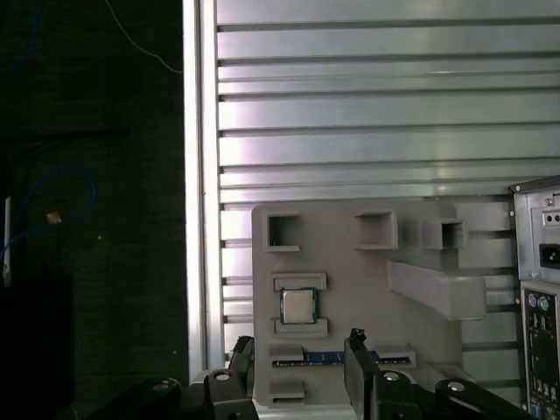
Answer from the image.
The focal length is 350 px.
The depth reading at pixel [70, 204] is 1.2 m.
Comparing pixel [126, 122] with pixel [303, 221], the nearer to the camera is pixel [303, 221].
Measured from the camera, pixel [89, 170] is 1.2 m away.
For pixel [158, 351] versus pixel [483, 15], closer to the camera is pixel [483, 15].
